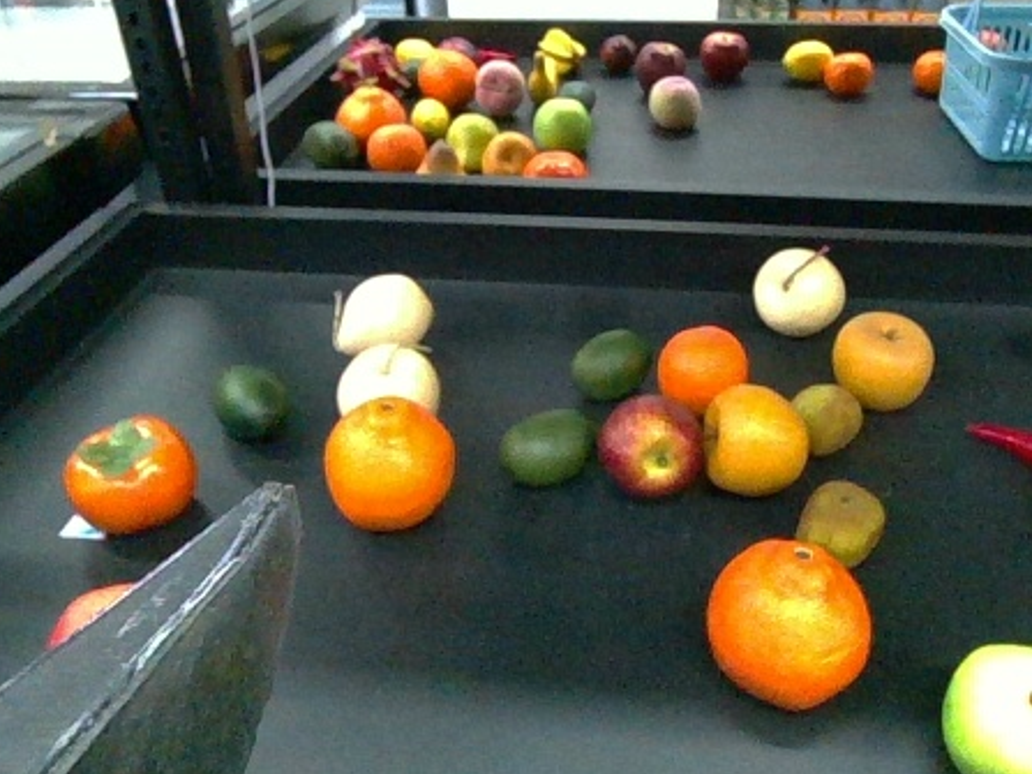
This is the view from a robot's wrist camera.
The true width of the red apple is 3.1 in.
The lemon lies at roughly 27.8 in from the camera.
